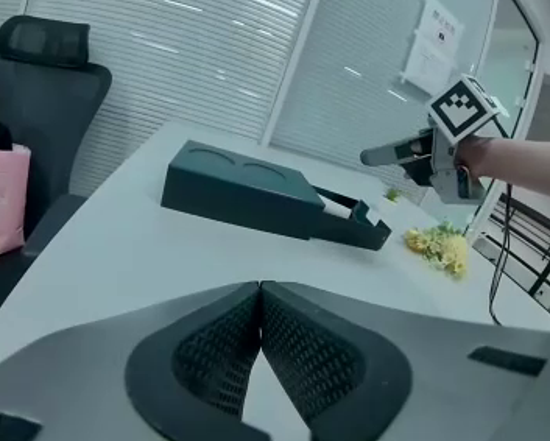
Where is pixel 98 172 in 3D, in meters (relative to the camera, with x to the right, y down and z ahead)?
(-0.743, -0.176, 0.828)

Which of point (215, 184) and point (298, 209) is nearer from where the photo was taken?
point (215, 184)

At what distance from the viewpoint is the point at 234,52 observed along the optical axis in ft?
2.369

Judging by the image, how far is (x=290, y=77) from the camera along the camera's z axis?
31.83 inches

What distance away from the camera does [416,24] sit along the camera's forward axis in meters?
0.811

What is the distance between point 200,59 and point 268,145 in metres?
0.441

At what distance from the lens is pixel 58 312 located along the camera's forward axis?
0.490 feet

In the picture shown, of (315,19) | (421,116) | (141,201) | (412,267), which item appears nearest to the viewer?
(141,201)

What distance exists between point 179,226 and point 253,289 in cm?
23.6

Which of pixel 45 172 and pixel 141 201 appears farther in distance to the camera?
pixel 45 172

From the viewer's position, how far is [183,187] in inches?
12.33

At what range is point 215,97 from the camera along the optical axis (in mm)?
800

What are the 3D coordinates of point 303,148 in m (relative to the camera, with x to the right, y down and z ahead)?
(0.130, -0.320, 1.020)

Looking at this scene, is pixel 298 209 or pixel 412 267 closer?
pixel 298 209

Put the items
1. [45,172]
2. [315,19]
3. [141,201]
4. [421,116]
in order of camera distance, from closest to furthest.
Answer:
[141,201], [45,172], [315,19], [421,116]

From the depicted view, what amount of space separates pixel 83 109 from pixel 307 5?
0.905 meters

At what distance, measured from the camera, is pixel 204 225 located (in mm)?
335

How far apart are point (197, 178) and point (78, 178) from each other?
0.898 meters

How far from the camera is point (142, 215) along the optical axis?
29.5 centimetres

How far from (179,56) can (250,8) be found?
0.326 m

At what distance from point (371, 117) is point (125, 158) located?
3.724ft

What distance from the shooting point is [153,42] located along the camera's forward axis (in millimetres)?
626

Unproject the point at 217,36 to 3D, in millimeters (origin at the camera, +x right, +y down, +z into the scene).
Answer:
(-208, -666, 674)
